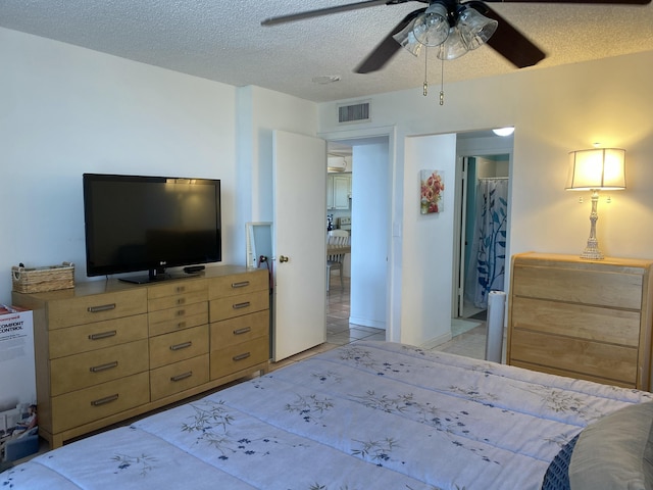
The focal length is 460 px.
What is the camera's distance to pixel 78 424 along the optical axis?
2.61m

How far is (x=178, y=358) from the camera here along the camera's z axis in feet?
10.2

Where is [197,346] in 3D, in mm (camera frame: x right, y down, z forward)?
(-909, 715, 3242)

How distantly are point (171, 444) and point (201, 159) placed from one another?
112 inches

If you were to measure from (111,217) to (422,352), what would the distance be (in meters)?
2.09

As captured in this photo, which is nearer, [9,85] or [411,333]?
[9,85]

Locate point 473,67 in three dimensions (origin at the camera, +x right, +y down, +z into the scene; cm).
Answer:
(108, -129, 336)

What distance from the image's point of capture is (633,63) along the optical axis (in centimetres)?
302

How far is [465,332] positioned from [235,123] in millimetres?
3383

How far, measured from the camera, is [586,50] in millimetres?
2963

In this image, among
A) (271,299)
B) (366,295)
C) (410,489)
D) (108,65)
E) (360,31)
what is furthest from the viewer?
(366,295)

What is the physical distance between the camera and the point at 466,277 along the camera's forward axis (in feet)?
21.8

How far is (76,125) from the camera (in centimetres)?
304

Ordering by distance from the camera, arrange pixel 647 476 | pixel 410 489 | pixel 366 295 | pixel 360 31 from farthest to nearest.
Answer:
pixel 366 295 > pixel 360 31 > pixel 410 489 > pixel 647 476

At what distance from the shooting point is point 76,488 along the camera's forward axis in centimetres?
114

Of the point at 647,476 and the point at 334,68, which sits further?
the point at 334,68

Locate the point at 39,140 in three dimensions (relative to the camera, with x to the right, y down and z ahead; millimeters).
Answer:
(-1796, -654, 2879)

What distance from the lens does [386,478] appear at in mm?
1194

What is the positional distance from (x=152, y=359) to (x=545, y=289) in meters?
2.61

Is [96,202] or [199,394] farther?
[199,394]

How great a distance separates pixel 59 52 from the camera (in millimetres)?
2939

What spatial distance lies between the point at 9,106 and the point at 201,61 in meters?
1.24

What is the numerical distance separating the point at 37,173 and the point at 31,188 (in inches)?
4.1
